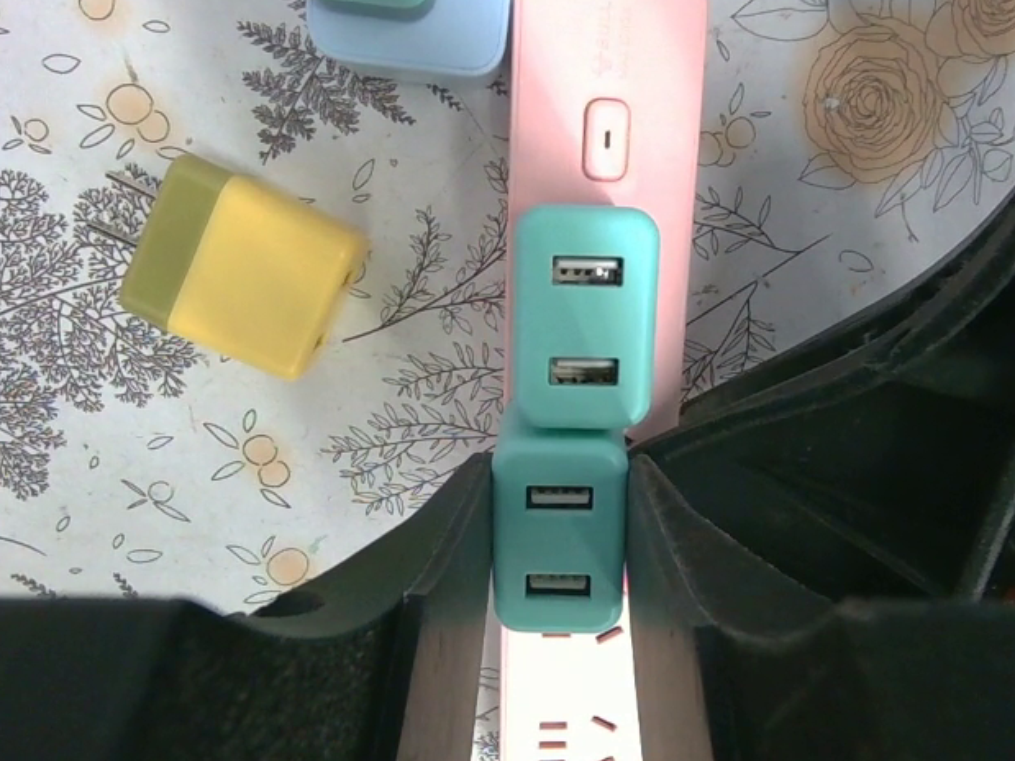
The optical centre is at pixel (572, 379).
Hey, could you tell me where the pink power strip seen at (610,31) sits relative to the gripper camera? Give me x, y, z in mm, with the axes defined as x right, y up, z forward.

(8, 78, 157)

